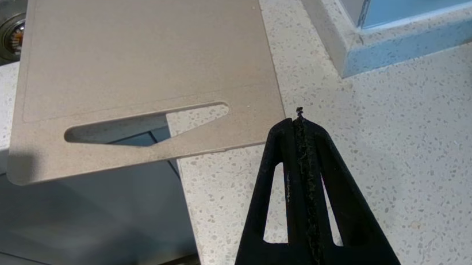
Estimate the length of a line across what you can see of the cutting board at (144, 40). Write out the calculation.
Actual size ≈ 24.6 cm
Edges: (21, 62), (262, 21)
Apparent size = √((262 − 21)² + (62 − 21)²) = 244 px
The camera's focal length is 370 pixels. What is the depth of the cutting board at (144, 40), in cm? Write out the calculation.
Distance = focal length × actual size ÷ apparent size = 370 × 24.6 ÷ 244 = 37.3 cm
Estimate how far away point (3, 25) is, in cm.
68.7
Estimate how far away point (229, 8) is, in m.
0.39
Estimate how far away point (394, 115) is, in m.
0.33
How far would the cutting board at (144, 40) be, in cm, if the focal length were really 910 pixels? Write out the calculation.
Distance = focal length × actual size ÷ apparent size = 910 × 24.6 ÷ 244 = 91.7 cm
